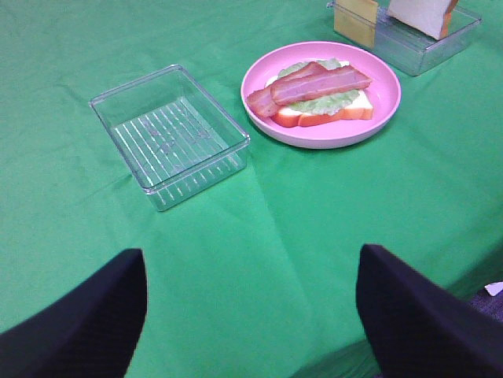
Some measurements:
What is the projected distance from the fingertips to the plate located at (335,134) along the approach direction? Tell me briefly. The plate is 15in ahead.
By how much, and which way, is the plate off to the side of the gripper? Tell me briefly. Best guess: 5in right.
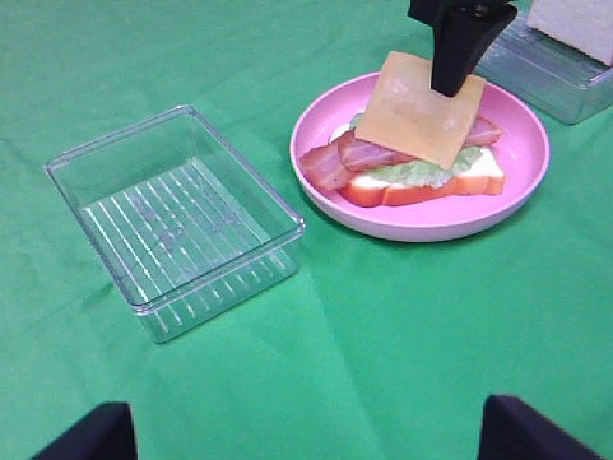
What is the projected distance from the fingertips to the plate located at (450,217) along the approach direction? Tell me briefly. The plate is 15in ahead.
By how much, and which way, is the sandwich located at (418,143) off to the side of the gripper? Tell me briefly. Best guess: 4in right.
